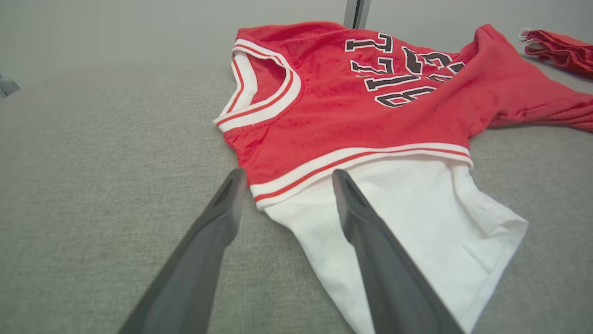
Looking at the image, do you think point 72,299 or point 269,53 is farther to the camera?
point 269,53

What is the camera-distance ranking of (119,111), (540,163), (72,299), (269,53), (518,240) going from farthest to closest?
(269,53)
(119,111)
(540,163)
(518,240)
(72,299)

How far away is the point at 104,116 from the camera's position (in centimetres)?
21.8

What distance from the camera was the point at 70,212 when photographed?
0.472 ft

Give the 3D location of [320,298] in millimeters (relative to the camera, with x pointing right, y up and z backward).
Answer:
(13, -70, -117)

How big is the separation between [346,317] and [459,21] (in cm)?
84.6

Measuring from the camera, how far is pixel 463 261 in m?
0.124

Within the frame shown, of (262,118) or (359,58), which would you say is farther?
(359,58)

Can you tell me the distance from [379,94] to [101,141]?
256 mm

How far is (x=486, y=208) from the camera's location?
0.137m

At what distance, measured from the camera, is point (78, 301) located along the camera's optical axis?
111mm

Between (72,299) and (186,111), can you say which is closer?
(72,299)

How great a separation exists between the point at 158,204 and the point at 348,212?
13.1 cm

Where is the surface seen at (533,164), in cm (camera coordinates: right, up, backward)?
(19.8, -0.2, -18.1)

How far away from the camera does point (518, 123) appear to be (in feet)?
0.666

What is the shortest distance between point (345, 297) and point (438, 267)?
54 millimetres

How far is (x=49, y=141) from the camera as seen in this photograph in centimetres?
19.2

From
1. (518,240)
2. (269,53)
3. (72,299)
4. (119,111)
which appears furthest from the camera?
(269,53)

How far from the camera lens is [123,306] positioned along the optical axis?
111 millimetres

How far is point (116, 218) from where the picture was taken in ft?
0.466

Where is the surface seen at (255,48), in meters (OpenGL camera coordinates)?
(-0.047, 0.135, -0.266)

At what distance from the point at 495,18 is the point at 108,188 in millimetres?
976

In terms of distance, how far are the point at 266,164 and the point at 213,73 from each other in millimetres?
186
